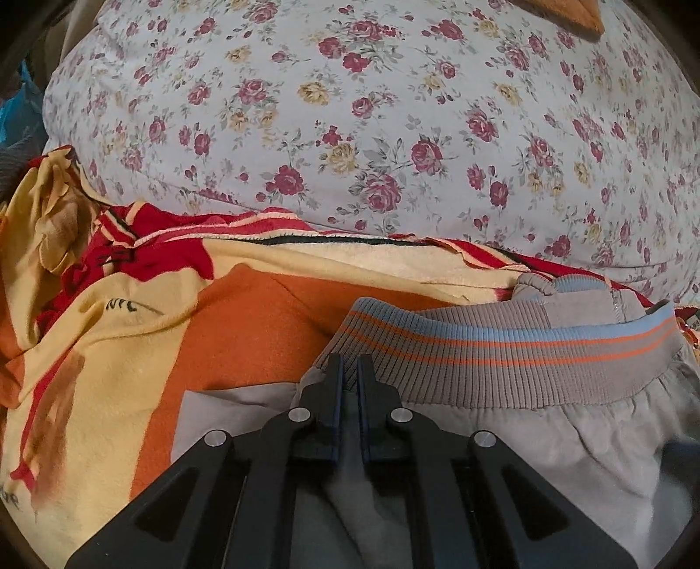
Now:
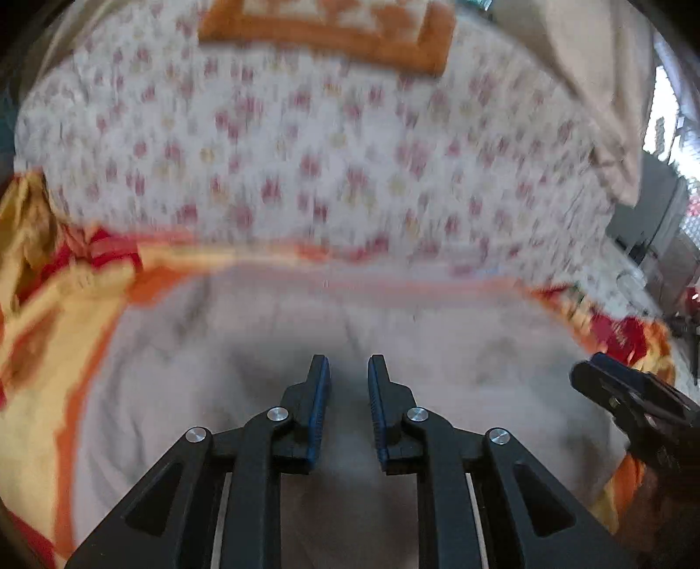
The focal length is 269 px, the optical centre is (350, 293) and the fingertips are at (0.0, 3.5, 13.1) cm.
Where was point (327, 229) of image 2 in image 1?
[504, 220]
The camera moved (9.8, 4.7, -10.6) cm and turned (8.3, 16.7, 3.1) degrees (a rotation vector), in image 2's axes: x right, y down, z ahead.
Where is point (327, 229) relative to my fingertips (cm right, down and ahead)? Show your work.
Same point in image 1: (504, 220)
Lens distortion: too large to triangulate
Depth ≈ 34.3 cm
Right of the camera ≈ -3.0 cm
Down from the camera ≈ -8.3 cm
From the fingertips = (right, down, depth) − fingertips = (-3.0, -8.3, 34.3) − (0.0, 3.5, 13.1) = (-3.0, -11.8, 21.2) cm
Between the fingers? no
